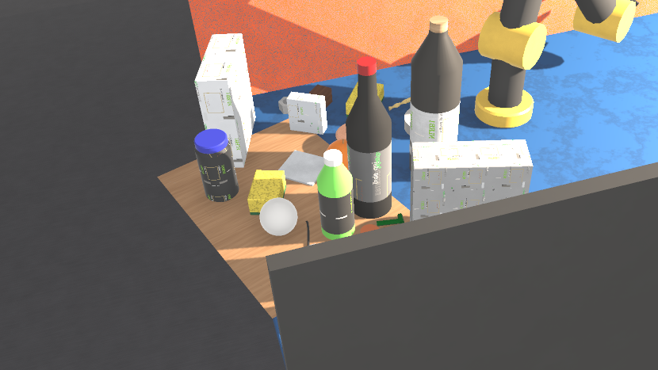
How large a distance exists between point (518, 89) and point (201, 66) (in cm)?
62.8

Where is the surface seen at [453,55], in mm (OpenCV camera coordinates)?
(209, -218, 1133)

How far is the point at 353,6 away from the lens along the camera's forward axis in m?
1.626

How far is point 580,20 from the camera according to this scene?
147.6cm

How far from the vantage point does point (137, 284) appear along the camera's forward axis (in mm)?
2090

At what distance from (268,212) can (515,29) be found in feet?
1.910

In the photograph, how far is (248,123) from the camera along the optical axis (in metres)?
1.403

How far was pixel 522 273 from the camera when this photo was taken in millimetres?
710

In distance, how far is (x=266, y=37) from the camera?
5.300ft

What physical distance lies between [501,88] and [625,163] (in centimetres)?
27.5

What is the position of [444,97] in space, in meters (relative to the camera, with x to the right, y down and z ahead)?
(0.198, -0.150, 1.161)

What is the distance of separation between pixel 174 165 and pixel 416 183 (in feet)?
5.595

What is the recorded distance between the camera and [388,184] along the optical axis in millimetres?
1183

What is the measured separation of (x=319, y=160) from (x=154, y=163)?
4.483 ft

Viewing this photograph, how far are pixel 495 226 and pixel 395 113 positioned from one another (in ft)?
2.725

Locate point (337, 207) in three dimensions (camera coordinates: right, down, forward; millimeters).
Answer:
(14, 38, 1127)

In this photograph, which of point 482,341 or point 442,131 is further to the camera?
point 442,131

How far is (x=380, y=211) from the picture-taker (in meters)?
1.208

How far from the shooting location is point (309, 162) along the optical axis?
1344 mm
